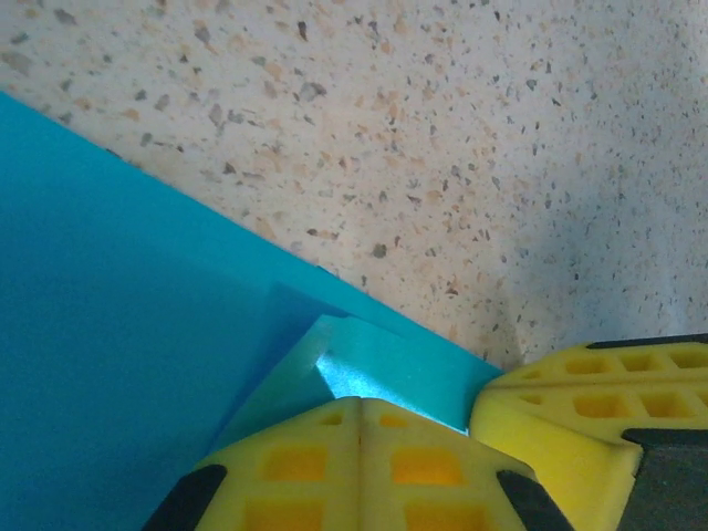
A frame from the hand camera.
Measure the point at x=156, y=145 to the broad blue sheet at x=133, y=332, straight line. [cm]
3.2 cm

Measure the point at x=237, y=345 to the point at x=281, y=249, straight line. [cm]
2.0 cm

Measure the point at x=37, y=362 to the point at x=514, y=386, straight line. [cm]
9.9 cm

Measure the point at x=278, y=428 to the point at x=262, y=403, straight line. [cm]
0.7 cm

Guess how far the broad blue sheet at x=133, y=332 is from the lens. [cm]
7.0 cm

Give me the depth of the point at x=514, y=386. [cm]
10.8 cm

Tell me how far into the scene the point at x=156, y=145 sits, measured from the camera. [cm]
7.3 cm

